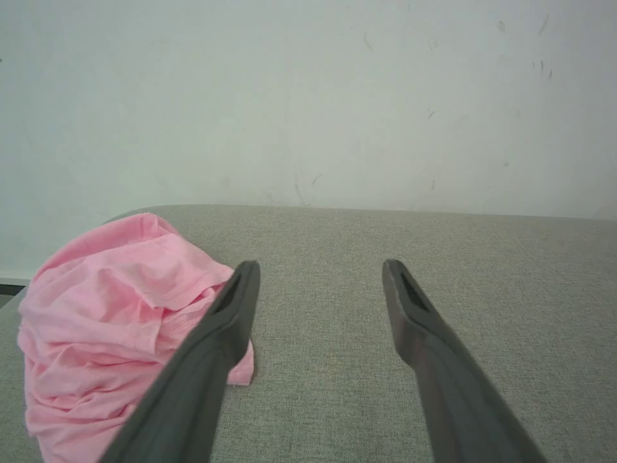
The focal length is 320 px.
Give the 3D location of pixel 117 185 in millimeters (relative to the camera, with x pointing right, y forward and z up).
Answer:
(-399, 688, 96)

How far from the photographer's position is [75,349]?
0.215m

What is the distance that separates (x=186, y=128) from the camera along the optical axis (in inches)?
23.58

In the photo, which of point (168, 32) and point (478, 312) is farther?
point (168, 32)

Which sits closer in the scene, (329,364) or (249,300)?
(249,300)

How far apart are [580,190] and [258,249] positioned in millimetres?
613

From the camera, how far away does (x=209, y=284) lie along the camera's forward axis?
0.927 feet

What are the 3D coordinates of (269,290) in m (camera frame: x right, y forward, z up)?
(-0.037, 0.316, -0.058)

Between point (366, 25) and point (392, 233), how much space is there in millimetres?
324

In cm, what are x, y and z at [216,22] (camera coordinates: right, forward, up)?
(-14.5, 49.5, 32.8)

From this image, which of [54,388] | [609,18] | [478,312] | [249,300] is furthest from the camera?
[609,18]

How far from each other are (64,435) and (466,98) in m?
0.614

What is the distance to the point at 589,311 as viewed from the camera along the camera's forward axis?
0.891 feet

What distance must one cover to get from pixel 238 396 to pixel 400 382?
0.116 metres

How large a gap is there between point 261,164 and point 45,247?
0.619m

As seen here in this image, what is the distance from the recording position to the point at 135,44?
0.530 meters

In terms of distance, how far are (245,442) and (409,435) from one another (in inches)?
4.16

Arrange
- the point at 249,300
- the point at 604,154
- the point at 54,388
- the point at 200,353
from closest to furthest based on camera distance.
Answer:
the point at 200,353 → the point at 249,300 → the point at 54,388 → the point at 604,154

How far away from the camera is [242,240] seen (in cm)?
40.7

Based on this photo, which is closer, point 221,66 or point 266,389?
point 266,389

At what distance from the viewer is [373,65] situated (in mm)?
496

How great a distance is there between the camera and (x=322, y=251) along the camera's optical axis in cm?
37.0

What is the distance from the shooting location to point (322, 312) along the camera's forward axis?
0.939 ft
